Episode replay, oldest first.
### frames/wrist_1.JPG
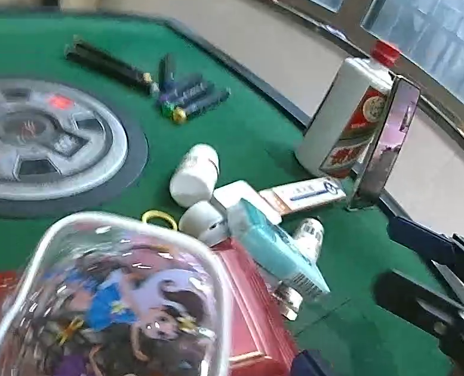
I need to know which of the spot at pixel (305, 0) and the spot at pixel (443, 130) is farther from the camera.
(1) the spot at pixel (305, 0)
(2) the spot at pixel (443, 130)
1
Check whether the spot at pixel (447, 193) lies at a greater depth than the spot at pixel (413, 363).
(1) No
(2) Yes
2
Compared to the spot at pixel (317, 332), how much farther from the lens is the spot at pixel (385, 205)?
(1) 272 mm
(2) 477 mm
1
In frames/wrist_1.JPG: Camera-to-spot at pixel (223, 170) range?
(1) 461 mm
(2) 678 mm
1
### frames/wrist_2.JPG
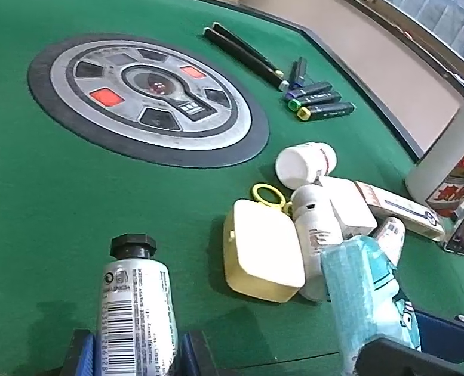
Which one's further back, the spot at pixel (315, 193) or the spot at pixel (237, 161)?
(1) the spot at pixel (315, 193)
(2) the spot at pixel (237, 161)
2
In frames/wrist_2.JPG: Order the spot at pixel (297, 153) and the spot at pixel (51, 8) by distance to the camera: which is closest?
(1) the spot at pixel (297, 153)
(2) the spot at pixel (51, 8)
1
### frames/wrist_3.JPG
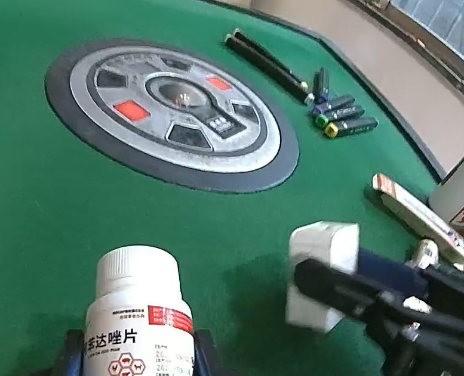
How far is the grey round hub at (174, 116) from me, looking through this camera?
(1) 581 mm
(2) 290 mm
2
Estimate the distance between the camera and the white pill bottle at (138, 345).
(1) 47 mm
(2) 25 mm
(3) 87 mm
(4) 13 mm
3
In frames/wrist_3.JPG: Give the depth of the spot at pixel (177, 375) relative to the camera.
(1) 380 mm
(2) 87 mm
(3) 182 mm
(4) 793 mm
2
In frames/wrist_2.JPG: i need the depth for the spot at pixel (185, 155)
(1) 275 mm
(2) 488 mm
1
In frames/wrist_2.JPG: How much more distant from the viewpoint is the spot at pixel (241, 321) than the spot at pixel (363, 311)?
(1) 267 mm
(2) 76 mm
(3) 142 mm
2
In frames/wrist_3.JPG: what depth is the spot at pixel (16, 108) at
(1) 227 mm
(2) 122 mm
1
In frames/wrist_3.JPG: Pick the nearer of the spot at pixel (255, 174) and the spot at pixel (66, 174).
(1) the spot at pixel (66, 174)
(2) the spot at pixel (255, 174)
1
